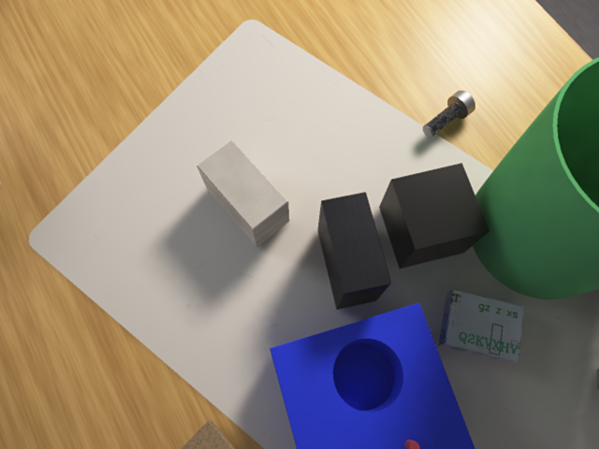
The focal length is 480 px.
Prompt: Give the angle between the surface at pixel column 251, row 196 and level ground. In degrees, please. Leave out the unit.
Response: 0

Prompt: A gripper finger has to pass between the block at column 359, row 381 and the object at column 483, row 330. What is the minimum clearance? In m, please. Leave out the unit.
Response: 0.012

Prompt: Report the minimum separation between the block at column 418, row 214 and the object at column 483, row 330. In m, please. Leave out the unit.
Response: 0.028

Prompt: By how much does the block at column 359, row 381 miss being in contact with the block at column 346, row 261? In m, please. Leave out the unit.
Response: 0.014

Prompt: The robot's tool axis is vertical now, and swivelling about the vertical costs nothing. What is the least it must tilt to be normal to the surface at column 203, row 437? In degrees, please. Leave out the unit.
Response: 14

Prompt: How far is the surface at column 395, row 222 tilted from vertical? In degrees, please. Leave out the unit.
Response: 0

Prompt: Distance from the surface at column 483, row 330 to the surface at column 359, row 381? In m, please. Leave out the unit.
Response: 0.097

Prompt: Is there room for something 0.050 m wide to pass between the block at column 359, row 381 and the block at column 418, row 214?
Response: no

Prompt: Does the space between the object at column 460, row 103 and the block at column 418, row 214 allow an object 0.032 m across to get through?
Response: yes

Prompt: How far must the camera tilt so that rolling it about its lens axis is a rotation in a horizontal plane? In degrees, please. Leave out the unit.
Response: 19

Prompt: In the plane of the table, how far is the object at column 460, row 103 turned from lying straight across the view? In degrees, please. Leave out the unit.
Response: 40

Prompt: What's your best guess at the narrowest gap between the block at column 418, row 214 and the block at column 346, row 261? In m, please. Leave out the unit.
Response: 0.023

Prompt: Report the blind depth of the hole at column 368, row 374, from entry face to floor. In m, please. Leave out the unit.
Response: 0.032

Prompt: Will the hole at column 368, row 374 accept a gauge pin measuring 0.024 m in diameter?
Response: yes

